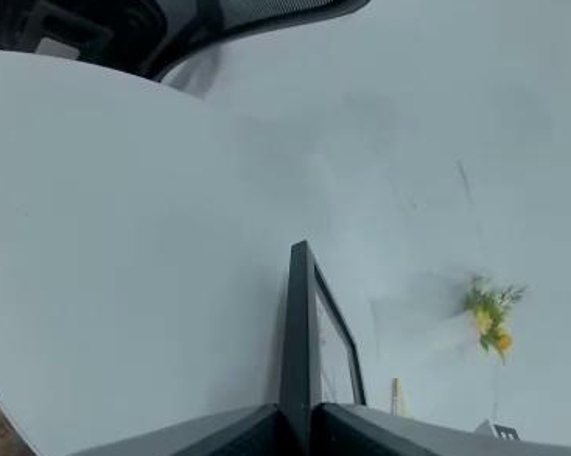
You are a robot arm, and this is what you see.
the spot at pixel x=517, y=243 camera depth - 42.6 cm
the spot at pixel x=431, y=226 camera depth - 50.1 cm
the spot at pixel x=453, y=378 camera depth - 51.1 cm
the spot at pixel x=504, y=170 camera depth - 42.3 cm
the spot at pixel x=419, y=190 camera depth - 50.1 cm
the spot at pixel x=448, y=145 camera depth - 46.4 cm
